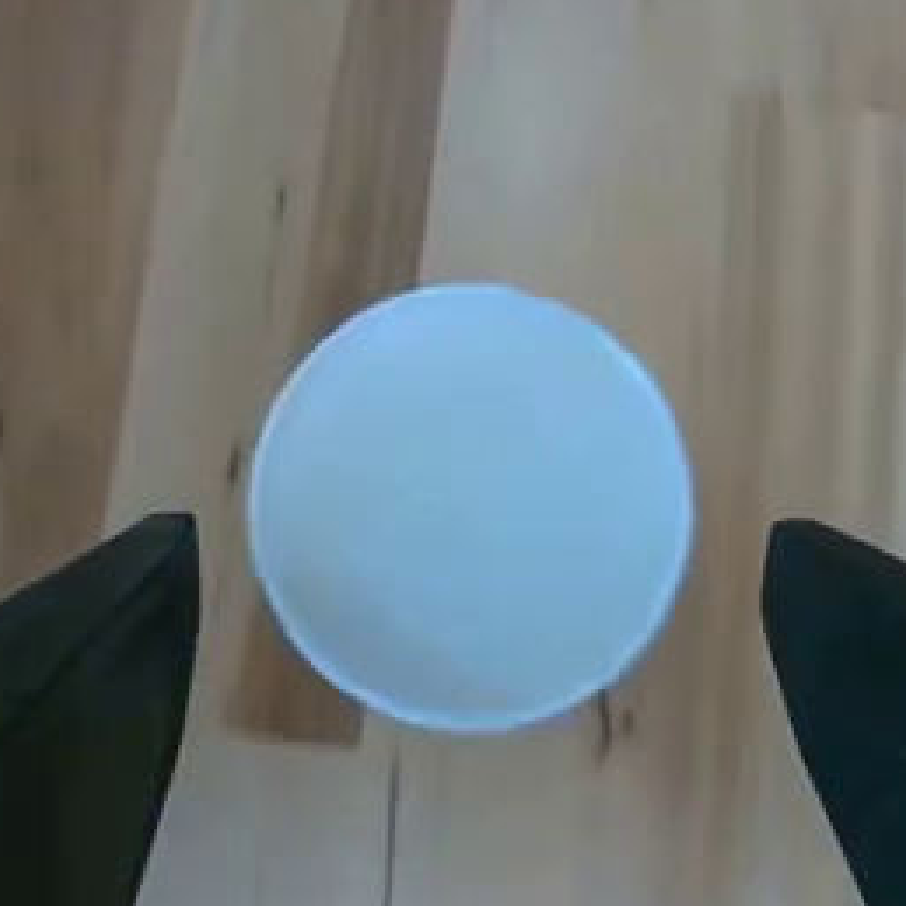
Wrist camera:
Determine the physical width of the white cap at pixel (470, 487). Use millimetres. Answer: 44 mm
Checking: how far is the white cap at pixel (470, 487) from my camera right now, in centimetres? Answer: 11.3 cm
